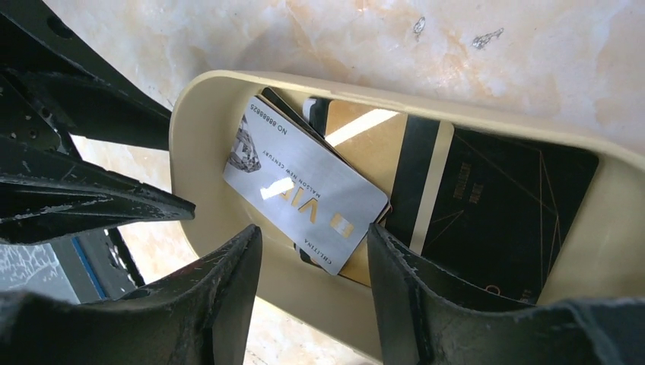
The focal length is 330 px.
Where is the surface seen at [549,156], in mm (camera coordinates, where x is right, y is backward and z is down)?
(77, -111, -10)

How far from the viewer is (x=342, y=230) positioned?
0.509ft

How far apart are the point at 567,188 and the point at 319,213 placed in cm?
9.9

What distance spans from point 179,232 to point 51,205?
4.43 inches

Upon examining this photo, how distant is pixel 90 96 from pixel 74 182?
4.5 centimetres

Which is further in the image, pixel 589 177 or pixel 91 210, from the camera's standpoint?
pixel 91 210

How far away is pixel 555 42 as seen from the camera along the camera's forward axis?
0.362 ft

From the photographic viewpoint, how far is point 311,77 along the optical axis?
151 mm

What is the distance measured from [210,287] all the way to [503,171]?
105mm

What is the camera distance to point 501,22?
4.57 inches

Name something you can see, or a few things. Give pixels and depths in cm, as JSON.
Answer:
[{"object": "black card", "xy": [502, 205], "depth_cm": 12.3}]

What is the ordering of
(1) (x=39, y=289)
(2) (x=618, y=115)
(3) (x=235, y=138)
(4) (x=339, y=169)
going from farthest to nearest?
(1) (x=39, y=289), (3) (x=235, y=138), (4) (x=339, y=169), (2) (x=618, y=115)

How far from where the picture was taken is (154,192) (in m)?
0.145

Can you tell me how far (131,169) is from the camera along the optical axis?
9.97 inches

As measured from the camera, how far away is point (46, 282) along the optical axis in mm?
390

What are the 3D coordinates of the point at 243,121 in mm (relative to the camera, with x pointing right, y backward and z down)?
(-40, -166, -32)

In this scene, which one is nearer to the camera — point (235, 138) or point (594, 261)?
point (594, 261)

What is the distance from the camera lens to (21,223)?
14.7 centimetres
